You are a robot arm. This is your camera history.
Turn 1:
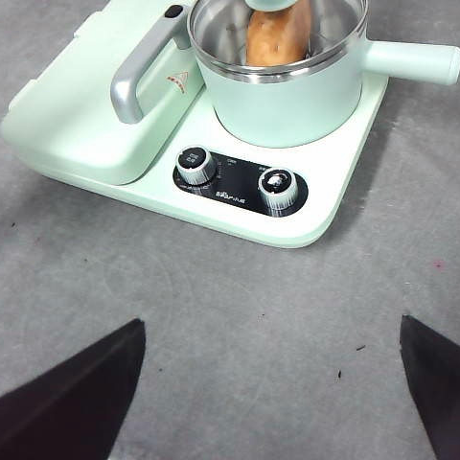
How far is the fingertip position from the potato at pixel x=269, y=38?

32.3cm.

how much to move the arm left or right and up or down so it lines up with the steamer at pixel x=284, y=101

Right: 1.0cm, then up: 4.1cm.

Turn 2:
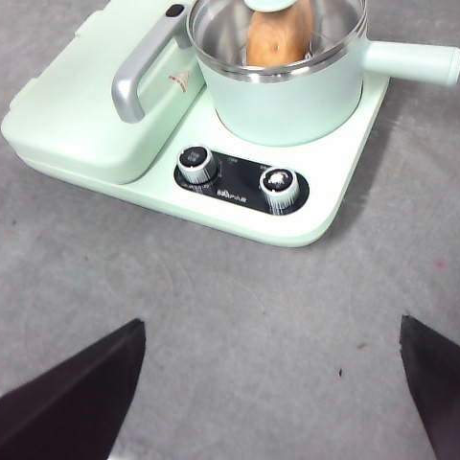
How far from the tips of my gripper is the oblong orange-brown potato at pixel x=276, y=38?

32.3cm.

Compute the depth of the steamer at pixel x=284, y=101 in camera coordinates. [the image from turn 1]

36.4cm.

